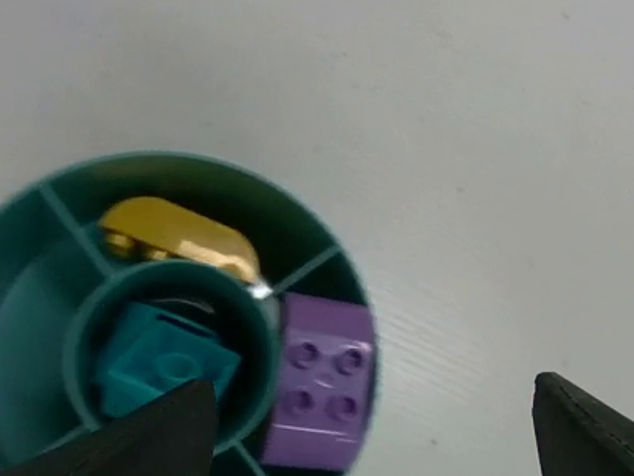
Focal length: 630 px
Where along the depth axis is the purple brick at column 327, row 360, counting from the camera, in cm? about 21.6 cm
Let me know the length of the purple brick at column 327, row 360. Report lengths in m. about 0.058 m
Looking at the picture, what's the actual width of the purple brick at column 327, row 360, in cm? about 3.2 cm
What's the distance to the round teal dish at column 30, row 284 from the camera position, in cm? about 25.6 cm
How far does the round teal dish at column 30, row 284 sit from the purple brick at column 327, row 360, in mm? about 136 mm
